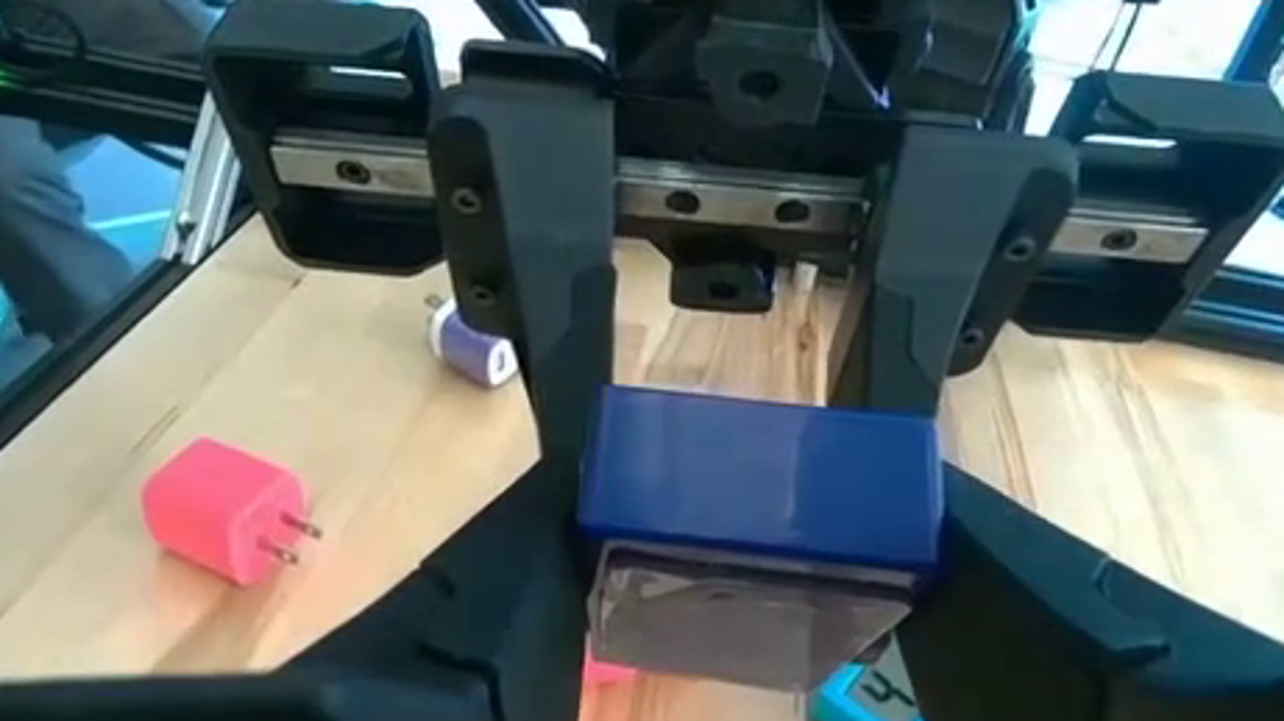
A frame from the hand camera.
1. Does nudging the pink charger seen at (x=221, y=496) toward the left edge of the picture mean closing in on the small blue block seen at (x=859, y=708) sideways?
No.
2. Sweeping a vertical line from the image's left edge toward its right, would it reach the small blue block seen at (x=859, y=708) before the pink charger?
No.
